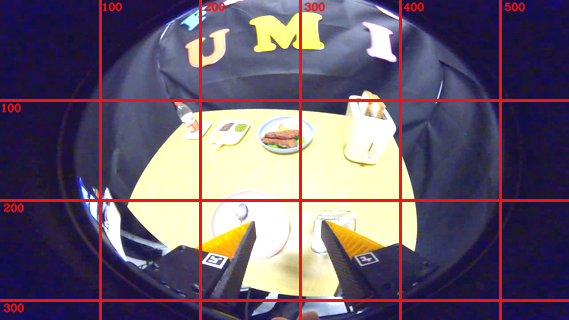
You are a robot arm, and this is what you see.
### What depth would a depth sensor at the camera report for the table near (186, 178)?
Depth: 16.3 inches.

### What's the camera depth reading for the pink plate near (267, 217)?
Estimated at 12.7 inches.

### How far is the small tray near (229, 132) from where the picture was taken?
Looks like 21.1 inches.

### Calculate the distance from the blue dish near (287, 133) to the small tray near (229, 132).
Looks like 9.5 inches.

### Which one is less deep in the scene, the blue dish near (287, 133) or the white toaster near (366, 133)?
Should be the white toaster.

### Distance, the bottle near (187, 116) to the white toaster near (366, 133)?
Around 26.1 inches, point to point.

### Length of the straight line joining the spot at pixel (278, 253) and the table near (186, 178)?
Straight line: 16.2 inches.

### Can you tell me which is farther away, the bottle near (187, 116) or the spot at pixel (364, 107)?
The bottle near (187, 116) lies farther out.

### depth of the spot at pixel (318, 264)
The camera is 9.3 inches from the spot at pixel (318, 264).

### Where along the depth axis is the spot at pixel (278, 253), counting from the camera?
I'd say 10.4 inches.

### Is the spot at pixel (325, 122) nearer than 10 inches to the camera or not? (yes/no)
no

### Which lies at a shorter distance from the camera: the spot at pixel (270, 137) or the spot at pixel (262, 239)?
The spot at pixel (262, 239).

